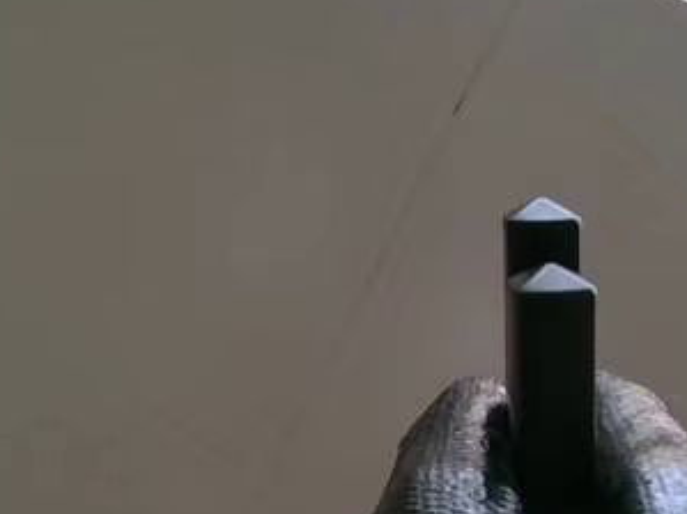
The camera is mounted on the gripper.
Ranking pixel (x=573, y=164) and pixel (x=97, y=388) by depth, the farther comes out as pixel (x=97, y=388).
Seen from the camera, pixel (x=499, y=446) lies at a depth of 8 centimetres.
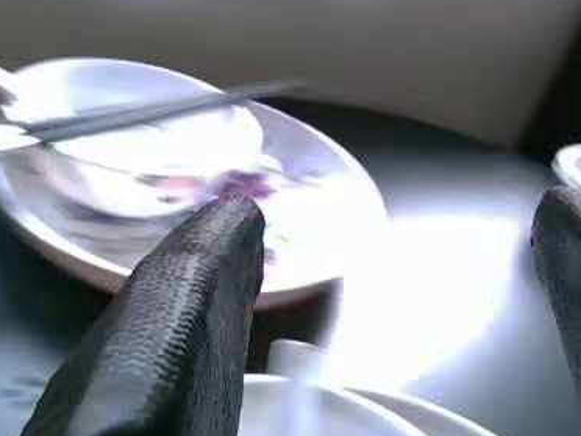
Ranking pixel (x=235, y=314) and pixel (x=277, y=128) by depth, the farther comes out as pixel (x=277, y=128).
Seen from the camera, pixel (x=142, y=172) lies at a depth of 33 centimetres.
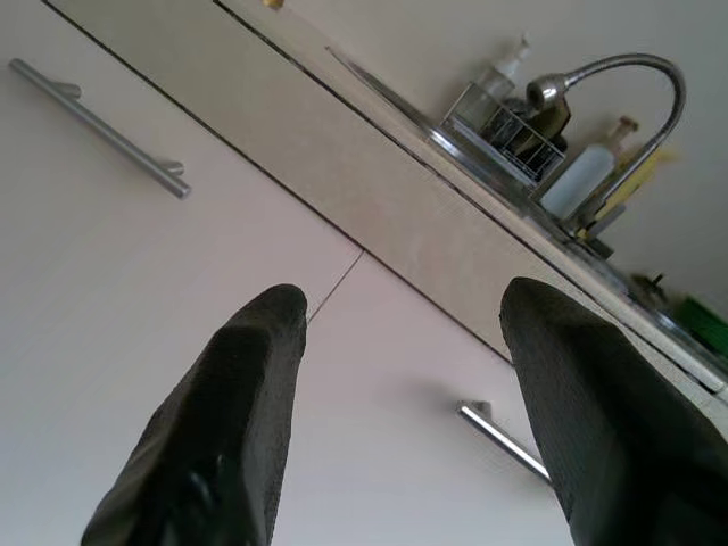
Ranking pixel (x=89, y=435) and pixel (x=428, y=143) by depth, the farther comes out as pixel (x=89, y=435).
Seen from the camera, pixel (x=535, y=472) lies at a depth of 31 centimetres.
